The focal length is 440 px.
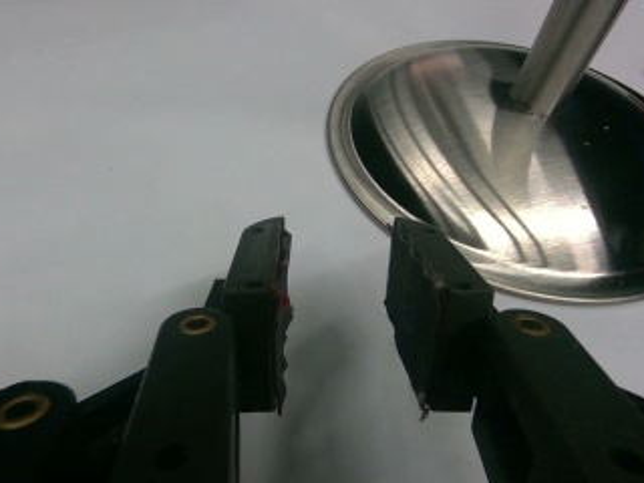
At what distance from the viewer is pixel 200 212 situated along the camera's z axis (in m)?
0.148

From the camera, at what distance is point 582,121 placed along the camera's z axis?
7.36 inches

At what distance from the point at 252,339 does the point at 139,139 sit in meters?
0.125

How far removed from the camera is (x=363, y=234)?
0.483 feet

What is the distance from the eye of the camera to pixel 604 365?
0.126 m

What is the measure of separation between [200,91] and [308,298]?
0.113 m

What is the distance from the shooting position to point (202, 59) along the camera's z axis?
20.4 centimetres

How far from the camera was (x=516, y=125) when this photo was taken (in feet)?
0.598

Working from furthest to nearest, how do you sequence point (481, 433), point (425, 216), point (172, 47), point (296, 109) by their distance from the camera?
point (172, 47) > point (296, 109) > point (425, 216) > point (481, 433)

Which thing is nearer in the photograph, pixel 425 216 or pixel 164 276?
pixel 164 276

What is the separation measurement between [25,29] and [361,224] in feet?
0.660

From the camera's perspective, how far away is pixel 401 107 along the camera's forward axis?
184 mm

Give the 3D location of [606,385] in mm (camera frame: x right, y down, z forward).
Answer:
(36, 18, 57)

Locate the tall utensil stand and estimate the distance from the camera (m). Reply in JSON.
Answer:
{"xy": [526, 170], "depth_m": 0.168}

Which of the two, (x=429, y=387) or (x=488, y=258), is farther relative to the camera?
(x=488, y=258)

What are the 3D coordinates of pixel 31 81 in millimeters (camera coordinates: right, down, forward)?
(-129, -71, 185)

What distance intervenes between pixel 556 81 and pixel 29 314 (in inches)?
7.90

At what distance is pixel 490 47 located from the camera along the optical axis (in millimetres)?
218
